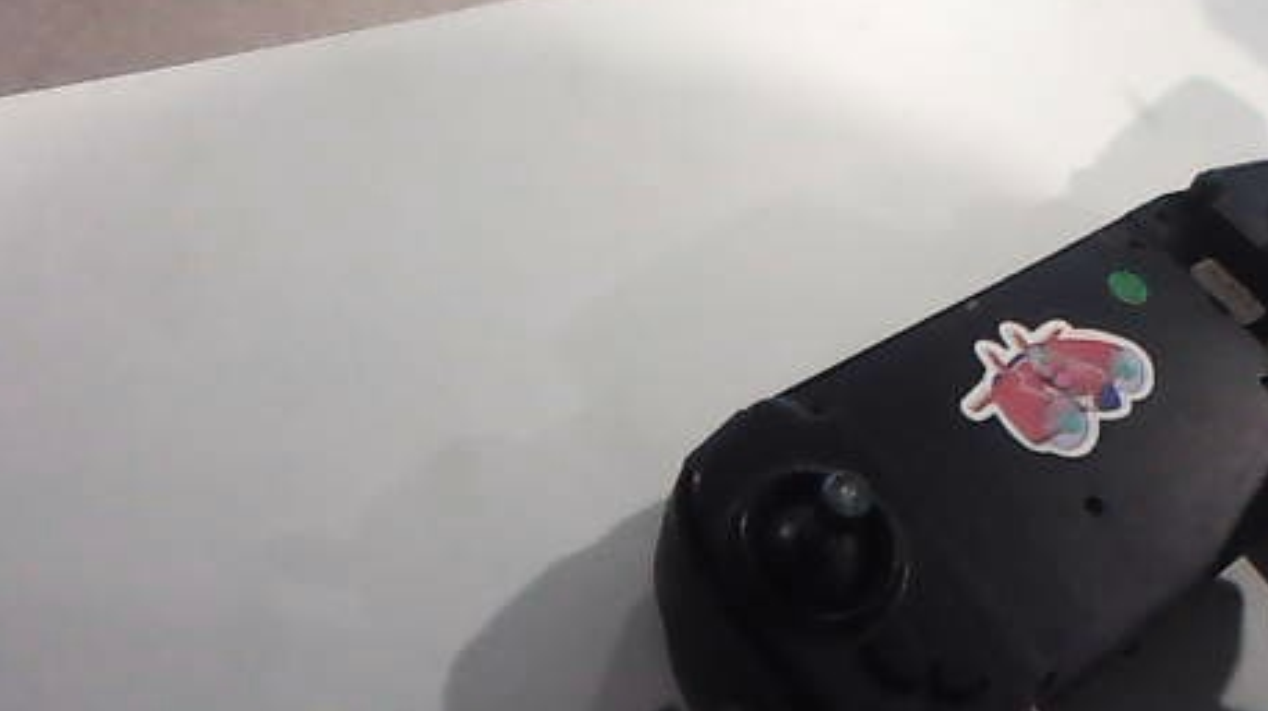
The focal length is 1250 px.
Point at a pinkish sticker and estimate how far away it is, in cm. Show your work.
Position in the image: (1053, 383)
Endpoints: (984, 369), (1131, 408)
Size in the image = √((1131 − 984)² + (408 − 369)²) = 152 px
Real size ≈ 3.7 cm
Depth = focal length × real size / size in the image = 1250 × 3.7 / 152 = 30.4 cm
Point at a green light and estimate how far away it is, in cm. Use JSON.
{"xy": [1128, 286], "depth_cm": 32.6}
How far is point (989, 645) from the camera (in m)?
0.239
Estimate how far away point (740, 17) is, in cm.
39.8
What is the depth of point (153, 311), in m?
0.278
